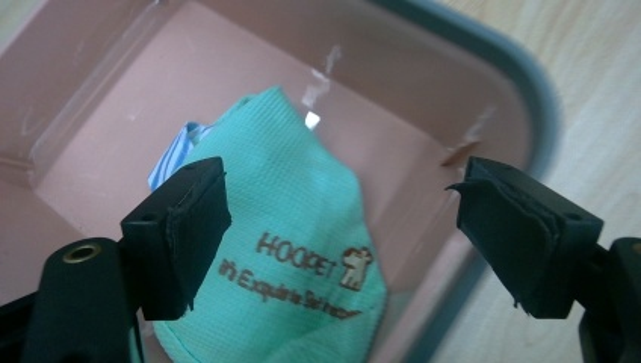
<question>what is distance between the spot at pixel (135, 56) and the green cloth bag at (303, 250)
Use cm. No need to be exact.</question>
<answer>20 cm</answer>
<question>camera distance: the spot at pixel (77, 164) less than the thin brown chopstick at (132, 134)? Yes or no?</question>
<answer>thin brown chopstick not found</answer>
